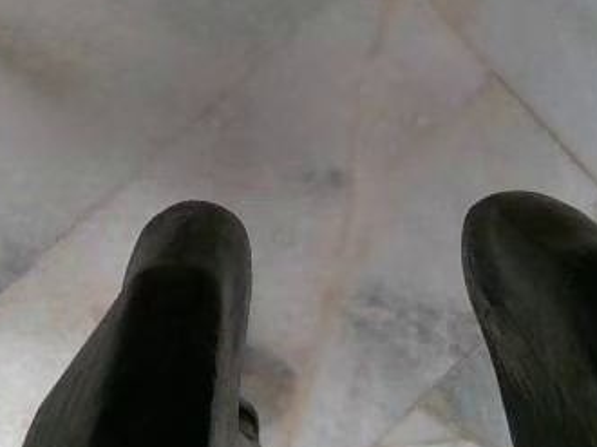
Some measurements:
> Give me the range from the camera to the spot at pixel (49, 111).
1) 1028 millimeters
2) 612 millimeters
2) 612 millimeters
> Range to the pale marble floor near (26, 24)?
1) 923 millimeters
2) 606 millimeters
3) 1407 millimeters
4) 2145 millimeters
2) 606 millimeters
> What depth would a depth sensor at the camera report for the spot at pixel (379, 171)?
1) 335 millimeters
2) 173 millimeters
3) 650 millimeters
4) 89 millimeters
3) 650 millimeters
> Distance of the spot at pixel (359, 114) from the lens?
1) 1213 millimeters
2) 2288 millimeters
3) 643 millimeters
3) 643 millimeters
> Range to the spot at pixel (125, 51)?
1) 1214 millimeters
2) 617 millimeters
2) 617 millimeters
> Let me check the distance from the pale marble floor near (26, 24) to the spot at pixel (49, 111).
1) 78 millimeters
2) 46 millimeters
1) 78 millimeters
> Camera-to-spot at pixel (570, 154) range?
1) 411 millimeters
2) 249 millimeters
3) 151 millimeters
4) 679 millimeters
4) 679 millimeters
> What's the z-distance of the spot at pixel (456, 140) from the camera?
1) 999 millimeters
2) 660 millimeters
2) 660 millimeters
